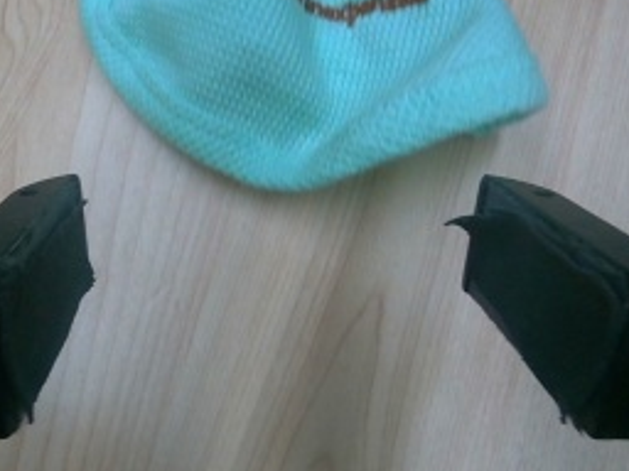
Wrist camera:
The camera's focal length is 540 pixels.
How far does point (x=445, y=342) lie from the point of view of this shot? 16.1 cm from the camera.
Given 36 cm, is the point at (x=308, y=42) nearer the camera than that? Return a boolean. True
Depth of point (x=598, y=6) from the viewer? 17.9 cm or so.
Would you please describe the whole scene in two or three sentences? A turquoise textured fabric item with some brown stitching lies at the top of the view, partly cut off by the edge. It rests on a light surface with a wood grain pattern. Two dark gripper fingers reach in from the left and right sides.
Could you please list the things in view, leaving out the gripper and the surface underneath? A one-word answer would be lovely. Fabric
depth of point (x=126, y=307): About 16.4 cm from the camera.
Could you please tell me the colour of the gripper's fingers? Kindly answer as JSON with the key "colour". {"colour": "black"}
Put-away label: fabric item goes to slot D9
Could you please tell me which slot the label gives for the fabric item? Slot D9
